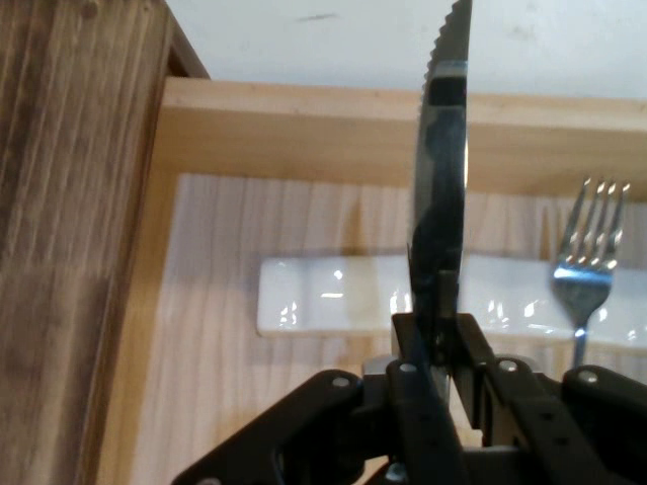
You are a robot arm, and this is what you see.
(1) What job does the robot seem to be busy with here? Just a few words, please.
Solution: handling cutlery at a drawer
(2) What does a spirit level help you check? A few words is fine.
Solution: whether a surface is level
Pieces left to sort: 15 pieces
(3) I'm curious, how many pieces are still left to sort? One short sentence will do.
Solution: There are 15 pieces left to sort.
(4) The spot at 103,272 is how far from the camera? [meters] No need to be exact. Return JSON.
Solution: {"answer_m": 0.26}
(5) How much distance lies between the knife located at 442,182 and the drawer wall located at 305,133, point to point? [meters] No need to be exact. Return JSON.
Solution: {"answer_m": 0.18}
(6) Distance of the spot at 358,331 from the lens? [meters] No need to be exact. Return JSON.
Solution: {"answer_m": 0.35}
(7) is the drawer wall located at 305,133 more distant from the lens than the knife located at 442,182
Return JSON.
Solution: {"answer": true}
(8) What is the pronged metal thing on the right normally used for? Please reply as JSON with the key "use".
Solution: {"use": "picking up and eating food"}
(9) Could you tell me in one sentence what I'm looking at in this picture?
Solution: A black gripper holds a serrated knife over a light wooden drawer or tray, where a fork and a long glossy white object can be seen.
